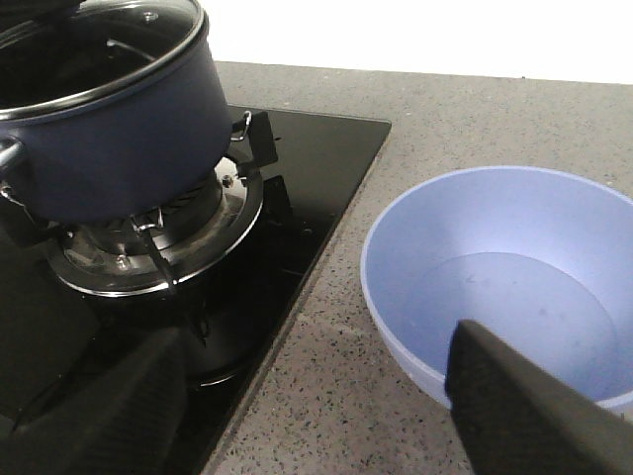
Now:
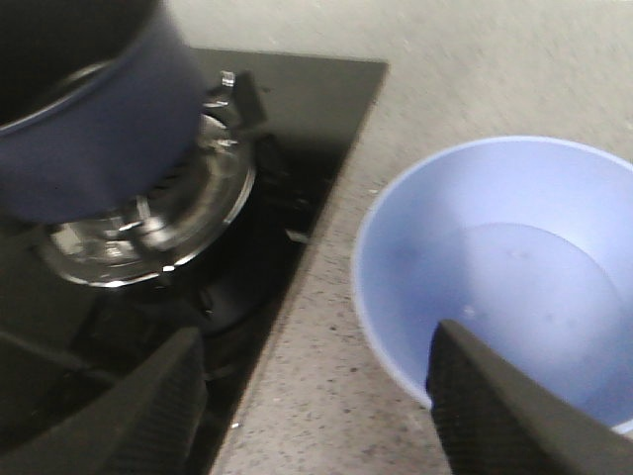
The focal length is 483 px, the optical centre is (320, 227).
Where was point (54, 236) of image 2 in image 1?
[64, 249]
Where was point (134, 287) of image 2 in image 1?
[139, 298]
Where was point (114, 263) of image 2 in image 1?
[121, 275]
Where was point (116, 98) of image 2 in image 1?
[155, 105]
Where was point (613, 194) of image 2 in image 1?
[598, 217]
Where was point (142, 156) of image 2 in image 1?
[169, 164]
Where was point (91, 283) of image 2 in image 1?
[97, 292]
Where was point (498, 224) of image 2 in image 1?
[493, 252]
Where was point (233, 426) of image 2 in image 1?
[227, 432]
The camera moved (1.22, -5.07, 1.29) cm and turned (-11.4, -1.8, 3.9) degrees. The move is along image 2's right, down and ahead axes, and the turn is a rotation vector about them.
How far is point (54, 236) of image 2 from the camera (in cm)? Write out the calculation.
Same point in image 1: (64, 249)
Lens distortion: small
Without the rotation = (64, 249) rotated by (11.4, 1.8, -3.9) degrees = (80, 170)
Disparity in y = 170 - 236 = -66 px
Pixels from centre = 170 - 227 = -57 px
Depth = (focal length * move down - pixels from centre * move ahead) / disparity = (483 * (-5.07) - (-57) * 1.29) / (-66) = (-2448.81 - (-73.53)) / (-66) = -2375.28 / (-66) = 36.0 cm
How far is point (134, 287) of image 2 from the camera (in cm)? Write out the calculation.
Same point in image 1: (139, 298)
Lens distortion: small
Without the rotation = (139, 298) rotated by (11.4, 1.8, -3.9) degrees = (160, 213)
Disparity in y = 213 - 287 = -74 px
Pixels from centre = 213 - 227 = -14 px
Depth = (focal length * move down - pixels from centre * move ahead) / disparity = (483 * (-5.07) - (-14) * 1.29) / (-74) = (-2448.81 - (-18.06)) / (-74) = -2430.75 / (-74) = 32.8 cm
